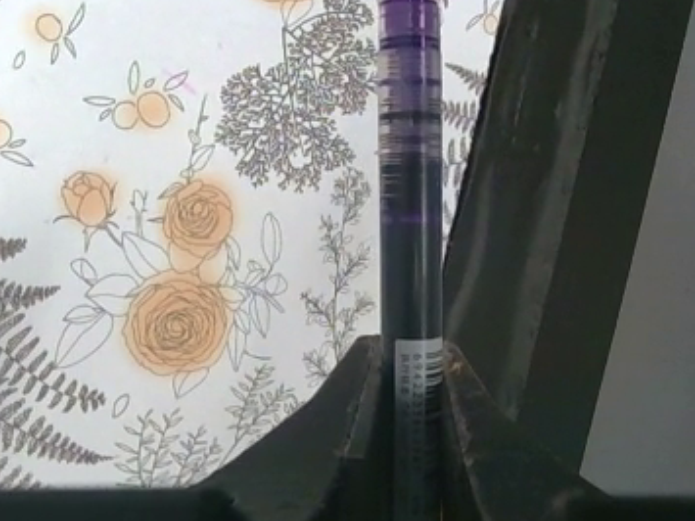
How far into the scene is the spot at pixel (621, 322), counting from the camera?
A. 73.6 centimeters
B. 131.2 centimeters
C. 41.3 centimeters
C
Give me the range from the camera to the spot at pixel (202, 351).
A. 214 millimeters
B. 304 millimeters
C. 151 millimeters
B
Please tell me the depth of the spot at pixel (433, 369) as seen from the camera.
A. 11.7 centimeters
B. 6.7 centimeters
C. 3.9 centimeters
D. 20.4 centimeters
A
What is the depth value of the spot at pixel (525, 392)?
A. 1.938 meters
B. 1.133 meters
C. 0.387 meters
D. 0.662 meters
C
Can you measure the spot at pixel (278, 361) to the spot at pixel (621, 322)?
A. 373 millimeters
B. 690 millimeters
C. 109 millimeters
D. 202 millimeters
D
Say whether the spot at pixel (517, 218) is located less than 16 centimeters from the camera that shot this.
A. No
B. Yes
A
